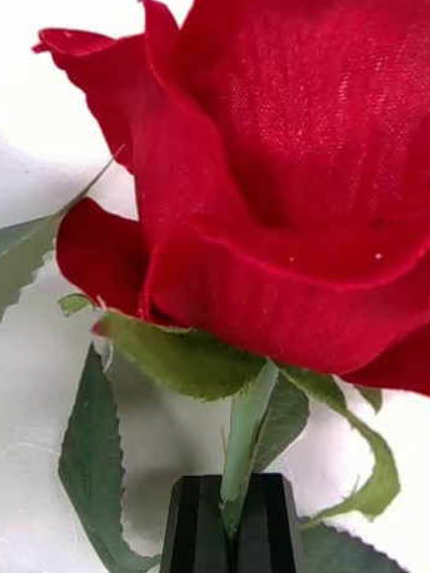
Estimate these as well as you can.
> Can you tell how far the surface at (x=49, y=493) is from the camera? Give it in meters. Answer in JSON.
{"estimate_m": 0.134}
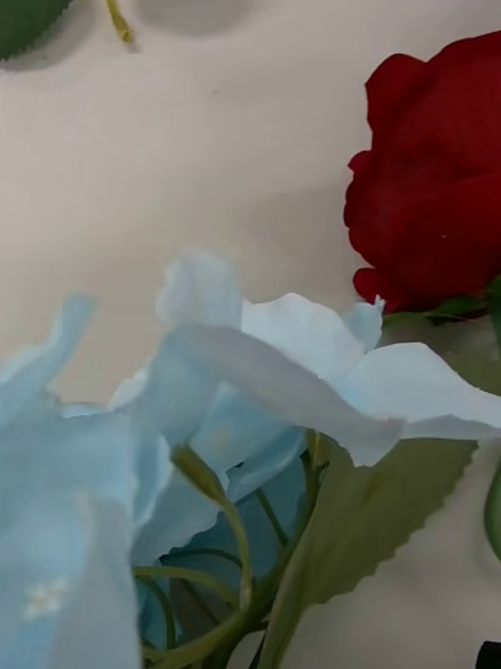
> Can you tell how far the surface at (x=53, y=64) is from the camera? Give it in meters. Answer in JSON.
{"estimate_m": 0.208}
